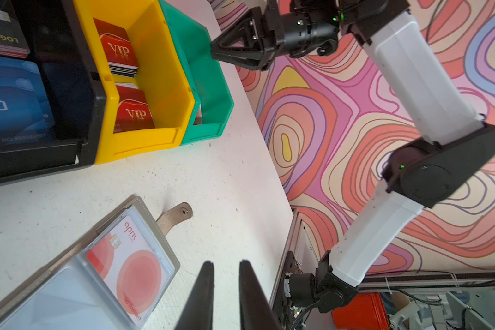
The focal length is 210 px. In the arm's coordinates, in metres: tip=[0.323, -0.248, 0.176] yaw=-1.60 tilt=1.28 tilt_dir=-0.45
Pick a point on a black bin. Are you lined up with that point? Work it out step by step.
Black bin: at (3, 164)
Where the gripper would land if lowered straight down: (64, 292)
Gap right in the picture ≈ -0.074 m
Gap up in the picture ≈ 0.064 m
Picture right, in the arm's axes = (cos(yaw), sin(yaw)) = (cos(-1.60), sin(-1.60)) = (-0.029, -1.000)
Picture up, in the arm's axes = (-sin(yaw), cos(yaw)) = (1.000, -0.029)
Move = gap right * picture right + gap up * picture up = -0.074 * (-0.029, -1.000) + 0.064 * (1.000, -0.029) = (0.066, 0.072) m
Goal = tip + move = (0.323, -0.248) + (0.066, 0.072) = (0.389, -0.176) m
Length of the move = sqrt(0.066^2 + 0.072^2) = 0.098 m
Lined up (within 0.02 m)? 0.098 >= 0.02, so no
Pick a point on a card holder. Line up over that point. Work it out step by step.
Card holder: at (78, 282)
Where the gripper would land if lowered straight down: (64, 292)
Gap right in the picture ≈ 0.008 m
Gap up in the picture ≈ 0.007 m
Picture right, in the arm's axes = (cos(yaw), sin(yaw)) = (cos(-1.60), sin(-1.60)) = (-0.029, -1.000)
Picture up, in the arm's axes = (-sin(yaw), cos(yaw)) = (1.000, -0.029)
Move = gap right * picture right + gap up * picture up = 0.008 * (-0.029, -1.000) + 0.007 * (1.000, -0.029) = (0.007, -0.008) m
Goal = tip + move = (0.323, -0.248) + (0.007, -0.008) = (0.330, -0.256) m
Length of the move = sqrt(0.007^2 + (-0.008)^2) = 0.011 m
Lined up already (within 0.02 m)? 0.011 < 0.02, so yes
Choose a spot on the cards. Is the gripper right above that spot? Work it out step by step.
Cards: at (118, 49)
Where the gripper would land if lowered straight down: (64, 292)
Gap right in the picture ≈ -0.040 m (as if seen from straight overhead; perspective puts the point's pixel right of the landing spot)
Gap up in the picture ≈ 0.249 m
Picture right, in the arm's axes = (cos(yaw), sin(yaw)) = (cos(-1.60), sin(-1.60)) = (-0.029, -1.000)
Picture up, in the arm's axes = (-sin(yaw), cos(yaw)) = (1.000, -0.029)
Move = gap right * picture right + gap up * picture up = -0.040 * (-0.029, -1.000) + 0.249 * (1.000, -0.029) = (0.250, 0.033) m
Goal = tip + move = (0.323, -0.248) + (0.250, 0.033) = (0.573, -0.215) m
Length of the move = sqrt(0.250^2 + 0.033^2) = 0.252 m
Lined up (within 0.02 m)? 0.252 >= 0.02, so no
